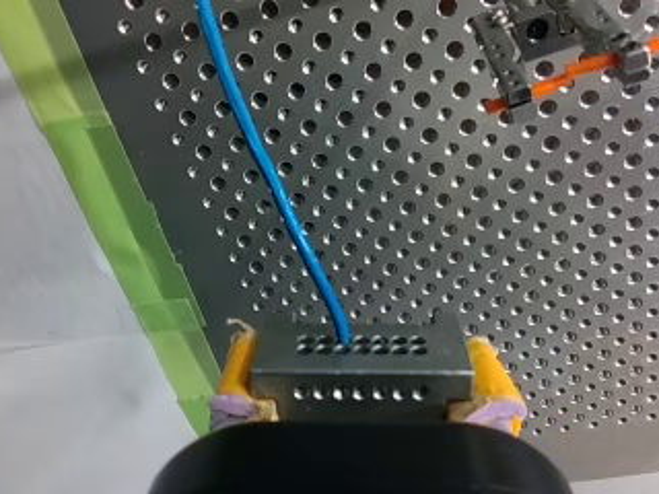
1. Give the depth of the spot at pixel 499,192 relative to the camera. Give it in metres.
From where the picture was taken, the spot at pixel 499,192 is about 0.341 metres away.
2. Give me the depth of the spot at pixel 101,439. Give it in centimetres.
Seen from the camera, the spot at pixel 101,439 lies at a depth of 50.2 centimetres.
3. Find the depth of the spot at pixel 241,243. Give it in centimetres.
Measured from the camera, the spot at pixel 241,243 is 37.8 centimetres away.
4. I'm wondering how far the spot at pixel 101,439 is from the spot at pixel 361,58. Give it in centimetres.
A string stretched from the spot at pixel 361,58 to the spot at pixel 101,439 would measure 37.1 centimetres.
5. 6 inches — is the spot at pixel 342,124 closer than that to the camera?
No
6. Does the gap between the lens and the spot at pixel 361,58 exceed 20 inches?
No
